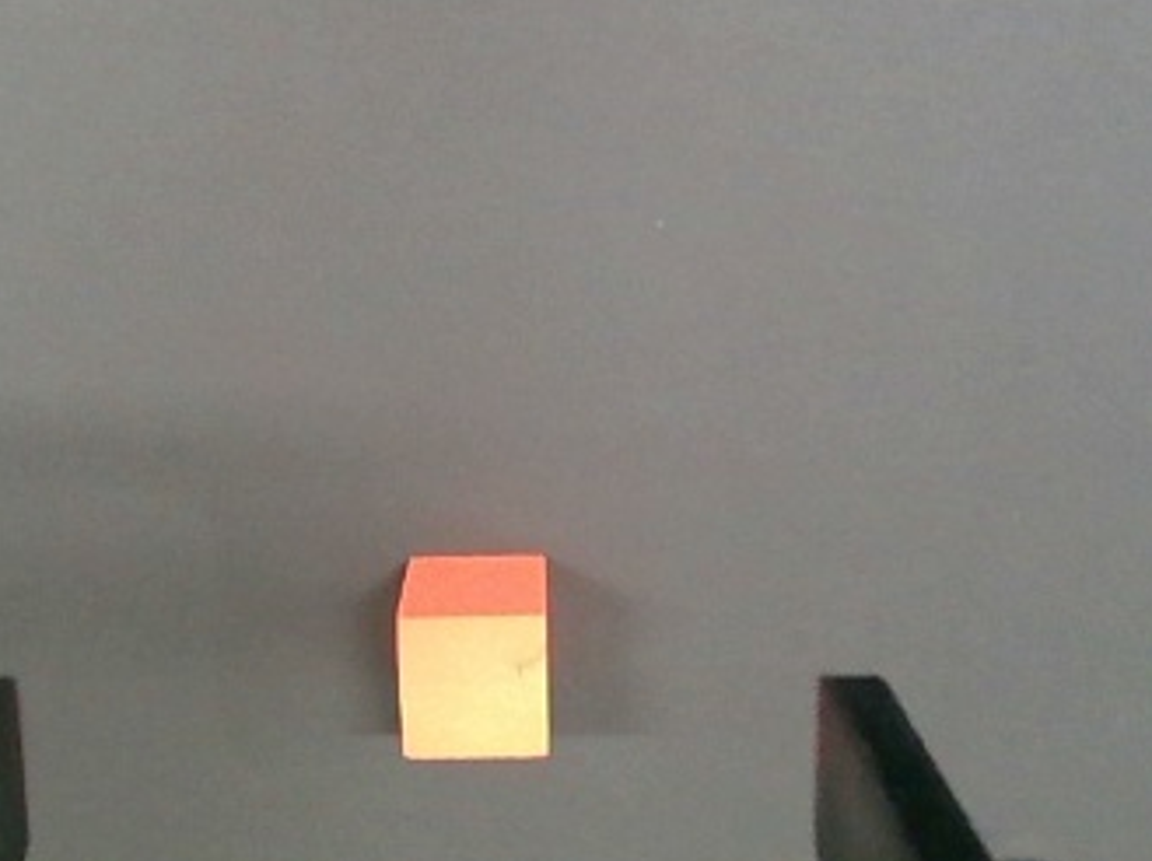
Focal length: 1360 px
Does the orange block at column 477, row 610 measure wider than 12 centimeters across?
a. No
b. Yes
a
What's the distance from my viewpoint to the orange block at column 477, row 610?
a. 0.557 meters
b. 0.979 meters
a
